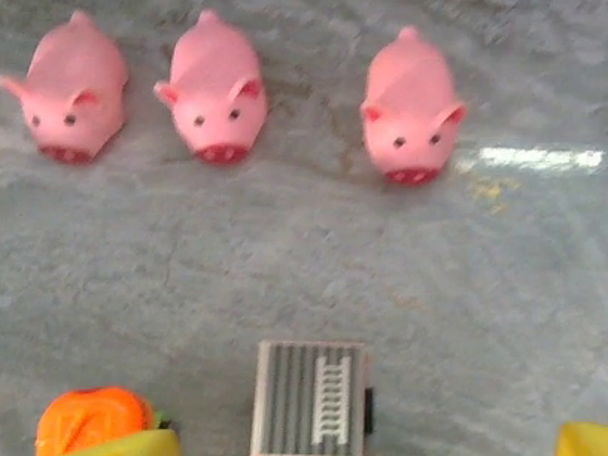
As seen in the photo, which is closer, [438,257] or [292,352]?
[292,352]

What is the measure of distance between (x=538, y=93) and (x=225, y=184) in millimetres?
117

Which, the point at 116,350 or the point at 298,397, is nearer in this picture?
the point at 298,397

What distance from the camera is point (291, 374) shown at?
0.143 m

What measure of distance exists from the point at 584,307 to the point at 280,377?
3.93 inches

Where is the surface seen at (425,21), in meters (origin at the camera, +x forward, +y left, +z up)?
(0.221, -0.047, 0.080)

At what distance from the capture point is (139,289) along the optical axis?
194 millimetres

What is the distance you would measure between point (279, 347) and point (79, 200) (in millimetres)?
102

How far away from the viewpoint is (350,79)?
215mm

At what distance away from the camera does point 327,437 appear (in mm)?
136

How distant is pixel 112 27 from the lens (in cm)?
23.5

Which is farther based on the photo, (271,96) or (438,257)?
(271,96)

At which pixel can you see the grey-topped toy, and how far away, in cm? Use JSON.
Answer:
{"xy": [312, 435], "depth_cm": 13.7}

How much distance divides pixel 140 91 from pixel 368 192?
0.094m

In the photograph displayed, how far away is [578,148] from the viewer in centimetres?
19.5

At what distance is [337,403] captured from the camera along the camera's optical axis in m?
0.139

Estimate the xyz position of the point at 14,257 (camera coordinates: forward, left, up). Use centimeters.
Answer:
(20.4, 9.6, -1.0)

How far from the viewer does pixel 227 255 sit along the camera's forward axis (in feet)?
0.640
